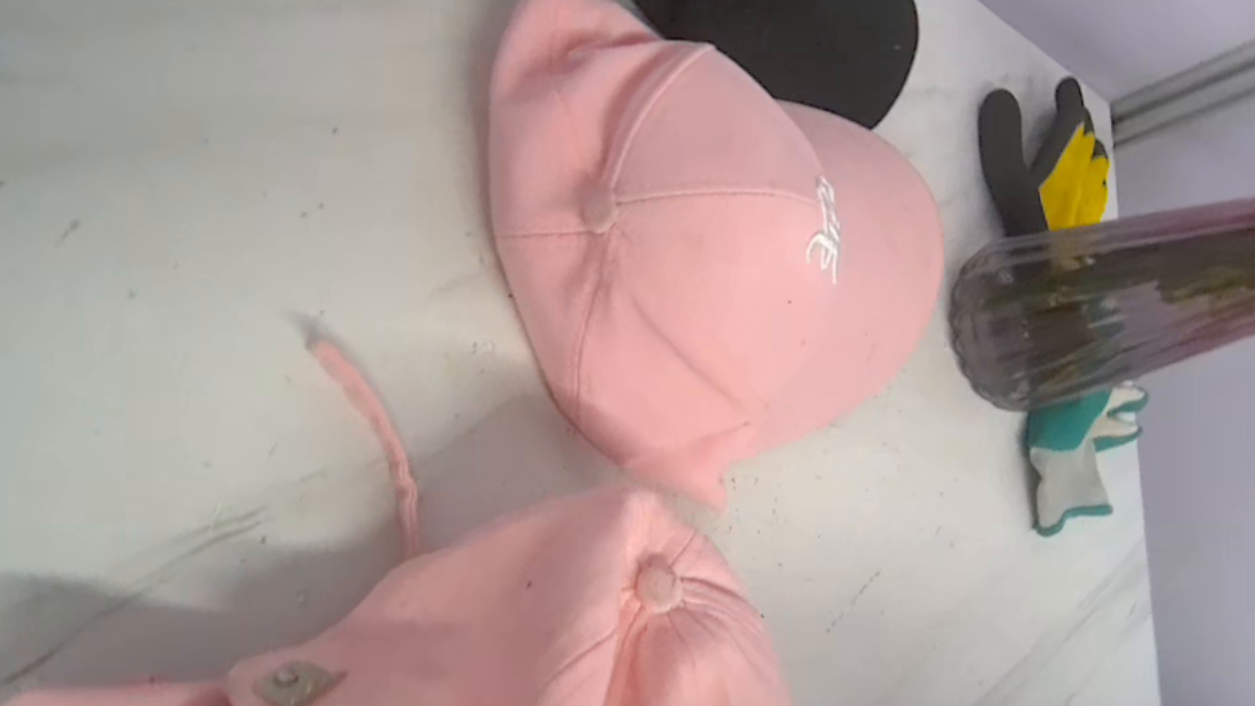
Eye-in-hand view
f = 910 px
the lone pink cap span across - 0.15 m
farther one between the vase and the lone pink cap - The vase
